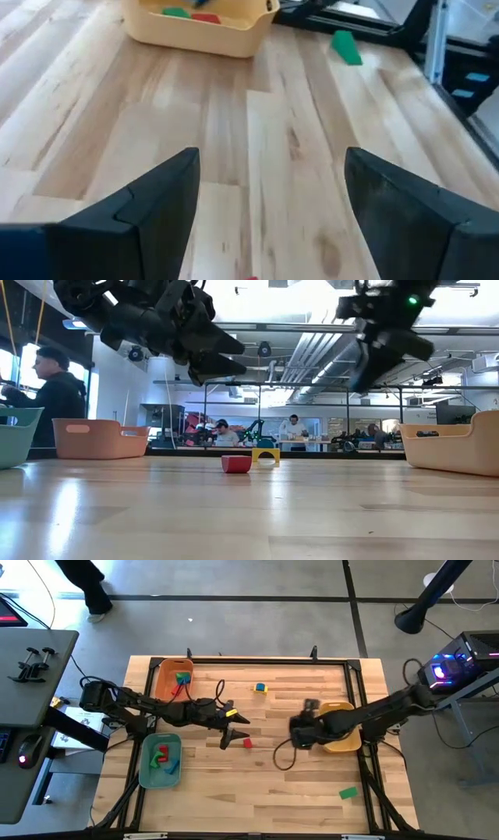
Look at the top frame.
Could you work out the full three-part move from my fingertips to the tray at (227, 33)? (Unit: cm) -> 3.6 left, 1.0 up and 30.7 forward
